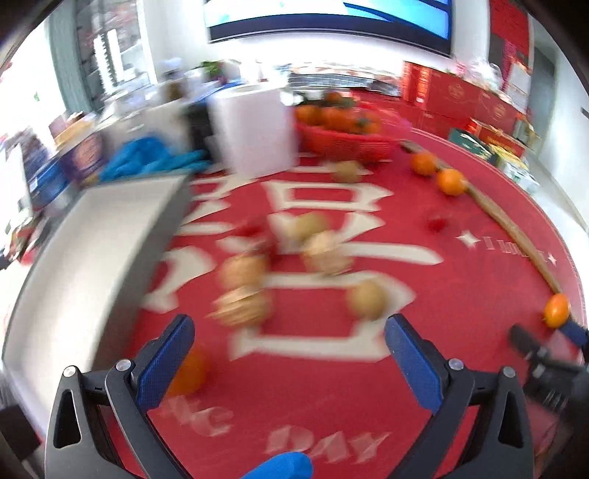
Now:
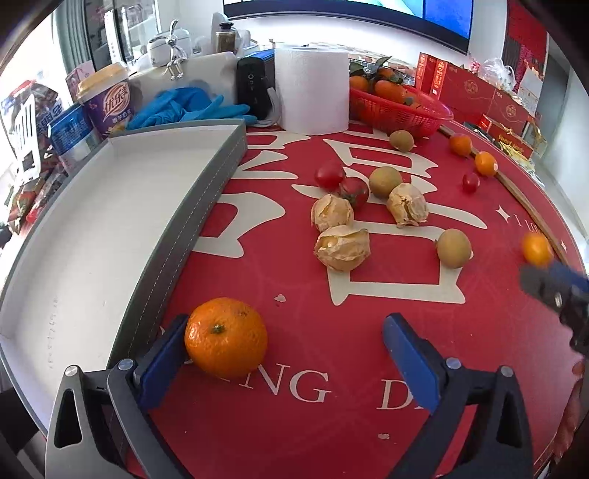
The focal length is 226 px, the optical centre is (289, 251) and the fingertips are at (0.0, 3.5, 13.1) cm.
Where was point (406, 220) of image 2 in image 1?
[323, 271]
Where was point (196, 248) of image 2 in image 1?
[142, 304]
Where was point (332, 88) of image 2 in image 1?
[269, 128]
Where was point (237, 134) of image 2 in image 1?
[176, 189]
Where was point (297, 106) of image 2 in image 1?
[240, 150]
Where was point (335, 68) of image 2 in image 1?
[267, 109]
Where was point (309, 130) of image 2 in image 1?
[251, 174]
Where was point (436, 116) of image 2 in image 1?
[388, 138]
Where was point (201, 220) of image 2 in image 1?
[147, 278]
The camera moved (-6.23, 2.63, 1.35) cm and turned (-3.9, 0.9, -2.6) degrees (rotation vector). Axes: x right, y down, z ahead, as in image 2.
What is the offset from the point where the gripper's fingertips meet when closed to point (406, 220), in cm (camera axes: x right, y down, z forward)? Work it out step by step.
Match in image 1: (323, 271)
Lens distortion: too large to triangulate
Depth ≈ 14.1 cm
Right of the camera ≈ 8.2 cm
Down from the camera ≈ -2.1 cm
Offset = (right, down, depth) − fingertips = (8.2, -2.1, 14.1) − (0.0, 3.5, 13.1) = (8.2, -5.6, 1.0) cm
If I closed now, would that point be between the fingertips? no
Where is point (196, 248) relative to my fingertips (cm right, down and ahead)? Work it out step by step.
Match in image 1: (142, 304)
Lens distortion: too large to triangulate
Depth ≈ 14.3 cm
Right of the camera ≈ -6.2 cm
Down from the camera ≈ -0.2 cm
Offset = (right, down, depth) − fingertips = (-6.2, -0.2, 14.3) − (0.0, 3.5, 13.1) = (-6.2, -3.7, 1.2) cm
If I closed now, would that point be between the fingertips? no
